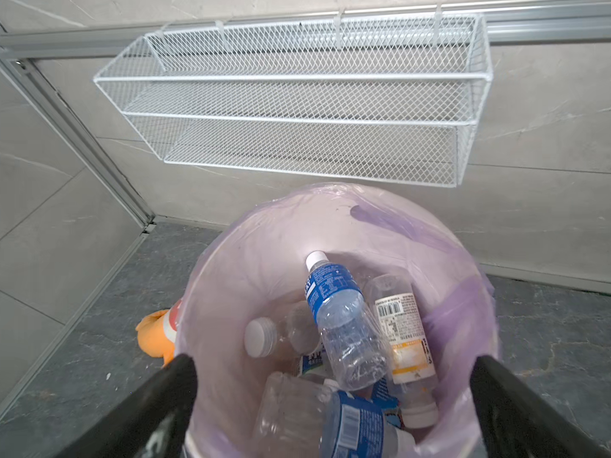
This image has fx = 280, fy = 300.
Q: In the photo, does the white bottle located at (413, 376) lie right or left of the white cap located at (261, 330)?
A: right
Q: Moving 6 cm along the pointing direction, do the gripper's fingertips undershoot the white bottle located at (413, 376)? Answer yes or no.
A: yes
Q: Should the gripper move up or down in the image if it needs to get away from the white bottle located at (413, 376)?
A: up
